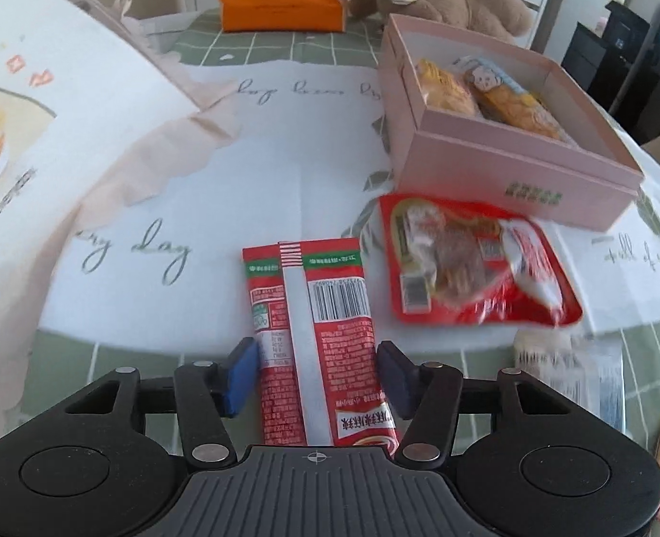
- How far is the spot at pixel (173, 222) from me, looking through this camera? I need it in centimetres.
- 20.1 cm.
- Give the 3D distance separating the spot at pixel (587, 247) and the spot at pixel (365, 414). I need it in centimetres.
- 22.1 cm.
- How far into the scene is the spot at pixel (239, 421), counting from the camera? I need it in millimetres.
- 138 mm.
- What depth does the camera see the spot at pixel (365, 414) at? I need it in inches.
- 5.3 in.
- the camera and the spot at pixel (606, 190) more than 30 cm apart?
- No.
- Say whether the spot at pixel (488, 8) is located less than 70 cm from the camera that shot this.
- Yes.
